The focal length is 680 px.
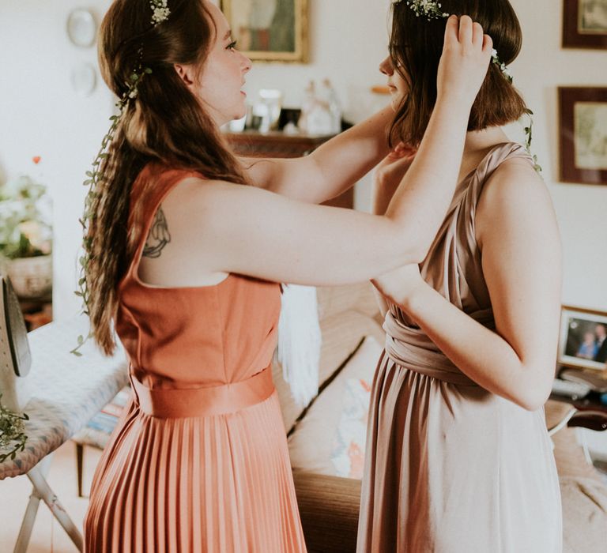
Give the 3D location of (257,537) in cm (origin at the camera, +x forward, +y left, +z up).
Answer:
(116, 8, -45)

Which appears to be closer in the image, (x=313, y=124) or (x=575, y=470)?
(x=575, y=470)

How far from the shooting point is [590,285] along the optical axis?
3650 mm

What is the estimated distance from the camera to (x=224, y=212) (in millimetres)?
948

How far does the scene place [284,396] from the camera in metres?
2.50

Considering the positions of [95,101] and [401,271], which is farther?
[95,101]

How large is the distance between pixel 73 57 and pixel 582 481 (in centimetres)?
405

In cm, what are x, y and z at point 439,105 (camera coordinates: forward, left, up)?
(104, -21, 26)

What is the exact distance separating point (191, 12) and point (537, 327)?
2.45ft

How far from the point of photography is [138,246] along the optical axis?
102 cm

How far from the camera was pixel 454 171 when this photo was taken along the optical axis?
1021mm

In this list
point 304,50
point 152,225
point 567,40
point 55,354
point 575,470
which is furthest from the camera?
point 304,50

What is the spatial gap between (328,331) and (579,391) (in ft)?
4.26

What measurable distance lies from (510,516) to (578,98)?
285 cm

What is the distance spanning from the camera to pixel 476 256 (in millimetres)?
1150

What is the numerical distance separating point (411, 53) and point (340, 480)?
1297 mm

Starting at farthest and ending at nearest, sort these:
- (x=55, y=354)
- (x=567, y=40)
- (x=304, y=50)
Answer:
1. (x=304, y=50)
2. (x=567, y=40)
3. (x=55, y=354)

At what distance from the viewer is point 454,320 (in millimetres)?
1067

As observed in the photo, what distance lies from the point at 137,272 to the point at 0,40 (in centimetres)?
453

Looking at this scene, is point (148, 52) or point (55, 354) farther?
point (55, 354)

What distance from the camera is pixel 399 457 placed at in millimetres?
1306

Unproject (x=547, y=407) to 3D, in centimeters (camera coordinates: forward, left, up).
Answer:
(297, -107, -57)

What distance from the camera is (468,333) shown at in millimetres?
1060
